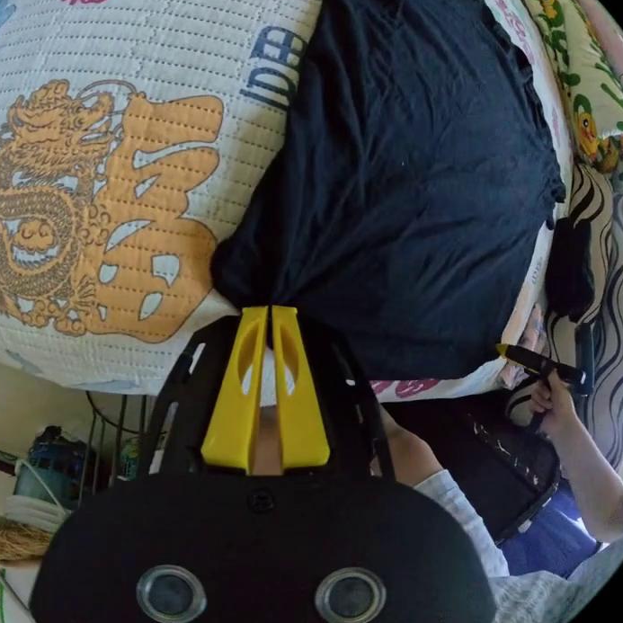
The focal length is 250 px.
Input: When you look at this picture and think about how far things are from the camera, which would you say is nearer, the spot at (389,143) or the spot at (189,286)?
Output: It looks like the spot at (189,286) is nearer.
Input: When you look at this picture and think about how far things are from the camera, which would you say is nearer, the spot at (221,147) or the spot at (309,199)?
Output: It looks like the spot at (221,147) is nearer.
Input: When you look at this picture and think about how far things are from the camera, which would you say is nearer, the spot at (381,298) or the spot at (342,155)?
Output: It looks like the spot at (342,155) is nearer.
